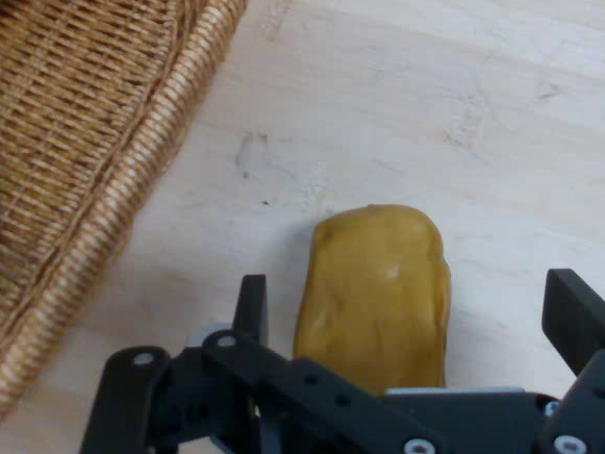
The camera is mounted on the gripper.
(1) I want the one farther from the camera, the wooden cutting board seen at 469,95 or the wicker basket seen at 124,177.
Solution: The wooden cutting board
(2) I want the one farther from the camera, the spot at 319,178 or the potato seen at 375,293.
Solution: The spot at 319,178
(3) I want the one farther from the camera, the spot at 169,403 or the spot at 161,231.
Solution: The spot at 161,231
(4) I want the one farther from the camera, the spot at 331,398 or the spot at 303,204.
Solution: The spot at 303,204
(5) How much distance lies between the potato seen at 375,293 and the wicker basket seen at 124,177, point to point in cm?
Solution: Approx. 8.8 centimetres
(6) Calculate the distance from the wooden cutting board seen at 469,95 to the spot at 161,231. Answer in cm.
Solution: Approx. 14.5 centimetres
